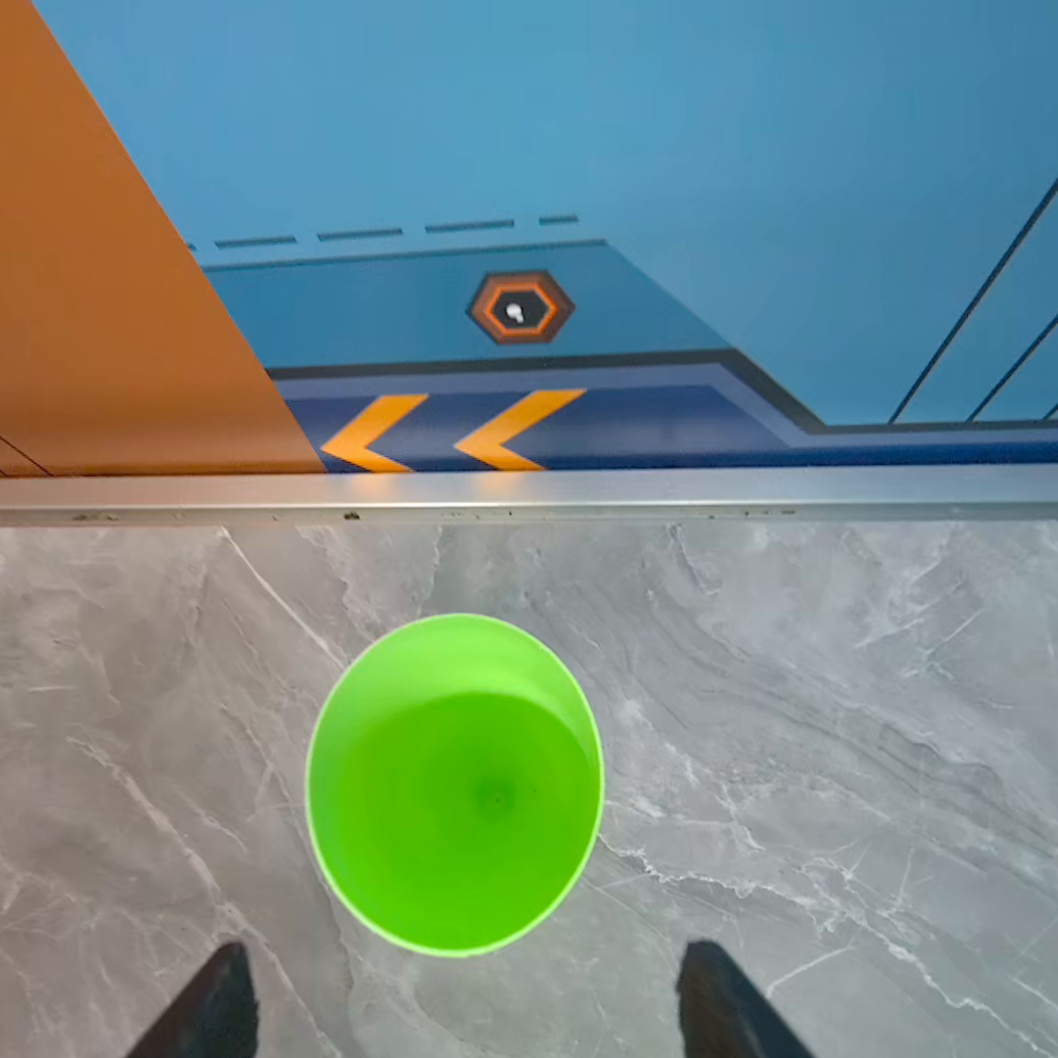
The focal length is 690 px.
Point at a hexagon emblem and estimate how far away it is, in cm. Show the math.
Position in the image: (520, 308)
Edges: (468, 309), (573, 305)
Apparent size = √((573 - 468)² + (309 - 305)²) = 105 px
Physical size ≈ 4.7 cm
Depth = focal length × physical size / apparent size = 690 × 4.7 / 105 = 30.9 cm
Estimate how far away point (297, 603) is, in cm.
39.5
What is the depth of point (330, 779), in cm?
19.9
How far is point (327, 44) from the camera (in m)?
0.211
